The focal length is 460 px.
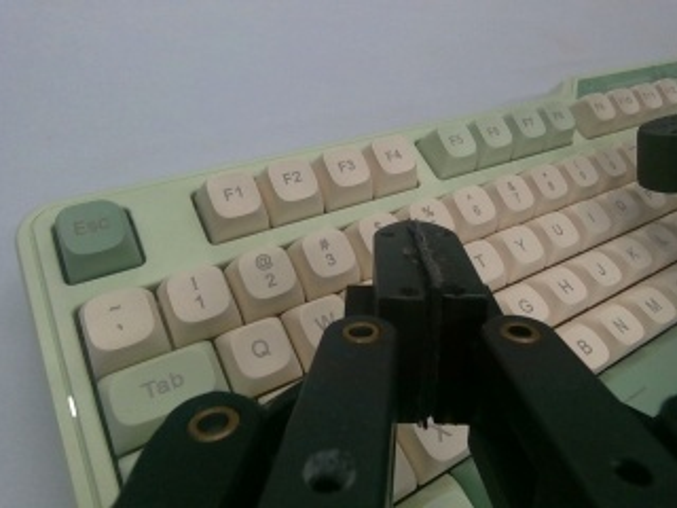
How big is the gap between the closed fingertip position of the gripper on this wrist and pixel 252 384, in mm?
48

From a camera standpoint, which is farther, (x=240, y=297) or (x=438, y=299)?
(x=240, y=297)

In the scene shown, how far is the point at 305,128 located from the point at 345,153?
0.235 feet

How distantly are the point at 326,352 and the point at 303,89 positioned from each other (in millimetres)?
191

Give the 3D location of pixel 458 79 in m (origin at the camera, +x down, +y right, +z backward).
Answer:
(-0.102, 0.070, -0.263)

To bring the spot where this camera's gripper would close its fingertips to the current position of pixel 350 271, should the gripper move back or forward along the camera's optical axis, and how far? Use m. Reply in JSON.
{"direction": "forward", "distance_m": 0.023}

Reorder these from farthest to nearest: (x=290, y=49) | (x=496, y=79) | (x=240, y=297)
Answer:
(x=496, y=79) > (x=290, y=49) > (x=240, y=297)

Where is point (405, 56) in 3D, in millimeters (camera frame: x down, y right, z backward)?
(-116, 39, -266)

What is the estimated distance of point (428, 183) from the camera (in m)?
0.167

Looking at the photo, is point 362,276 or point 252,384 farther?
point 362,276

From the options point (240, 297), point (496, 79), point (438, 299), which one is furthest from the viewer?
point (496, 79)

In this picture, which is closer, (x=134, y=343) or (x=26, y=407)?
(x=134, y=343)

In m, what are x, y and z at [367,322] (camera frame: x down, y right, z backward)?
(0.011, 0.005, -0.074)

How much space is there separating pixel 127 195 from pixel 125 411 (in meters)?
0.065

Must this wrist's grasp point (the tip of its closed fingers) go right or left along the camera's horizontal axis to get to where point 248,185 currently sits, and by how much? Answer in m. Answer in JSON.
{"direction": "left", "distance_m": 0.043}

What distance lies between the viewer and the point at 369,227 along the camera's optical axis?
0.464 feet

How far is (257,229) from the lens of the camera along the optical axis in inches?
5.53

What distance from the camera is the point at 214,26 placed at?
247 millimetres

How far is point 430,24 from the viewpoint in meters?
0.293

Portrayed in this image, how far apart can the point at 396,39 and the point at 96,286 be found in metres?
0.228

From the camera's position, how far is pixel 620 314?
147 millimetres

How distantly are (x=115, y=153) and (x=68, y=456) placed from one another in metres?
0.123

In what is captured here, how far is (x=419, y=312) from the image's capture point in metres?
0.076

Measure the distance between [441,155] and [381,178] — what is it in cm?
2.8

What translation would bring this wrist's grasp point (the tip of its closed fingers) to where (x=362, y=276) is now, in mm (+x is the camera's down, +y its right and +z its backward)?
(5, -9, -27)

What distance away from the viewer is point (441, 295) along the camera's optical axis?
0.074 metres

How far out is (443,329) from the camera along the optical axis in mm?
75
